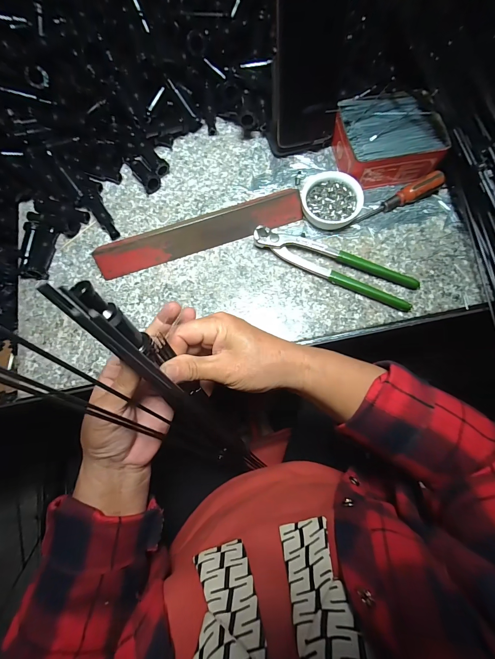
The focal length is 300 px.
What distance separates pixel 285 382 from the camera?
251 millimetres

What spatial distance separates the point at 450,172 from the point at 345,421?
1.097 feet

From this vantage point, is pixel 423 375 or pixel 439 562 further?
pixel 423 375

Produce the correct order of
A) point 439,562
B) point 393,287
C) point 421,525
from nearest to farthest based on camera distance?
point 439,562 → point 421,525 → point 393,287

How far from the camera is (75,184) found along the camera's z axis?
38.2cm

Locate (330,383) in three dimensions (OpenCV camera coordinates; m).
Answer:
(0.071, 0.046, 0.255)

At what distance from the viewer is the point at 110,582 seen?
252mm

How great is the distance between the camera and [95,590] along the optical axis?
0.803 feet

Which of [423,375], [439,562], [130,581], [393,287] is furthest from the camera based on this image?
[423,375]

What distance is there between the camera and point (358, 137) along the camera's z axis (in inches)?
14.71

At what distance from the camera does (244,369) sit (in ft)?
0.785

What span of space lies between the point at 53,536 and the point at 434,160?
560mm

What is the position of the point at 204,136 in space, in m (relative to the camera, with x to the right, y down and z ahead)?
(-0.062, -0.279, 0.430)

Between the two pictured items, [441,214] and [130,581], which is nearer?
[130,581]

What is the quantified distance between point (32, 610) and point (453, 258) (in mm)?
549

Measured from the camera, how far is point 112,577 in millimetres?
253

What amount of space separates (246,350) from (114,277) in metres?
0.223

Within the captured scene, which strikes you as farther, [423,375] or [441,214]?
[423,375]

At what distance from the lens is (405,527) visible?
22.1 centimetres

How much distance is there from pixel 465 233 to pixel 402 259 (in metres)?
0.085

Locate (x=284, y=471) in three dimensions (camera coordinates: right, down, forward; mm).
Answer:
(49, 190, 398)

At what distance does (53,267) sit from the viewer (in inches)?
14.81

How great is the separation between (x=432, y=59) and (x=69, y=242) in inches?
19.41
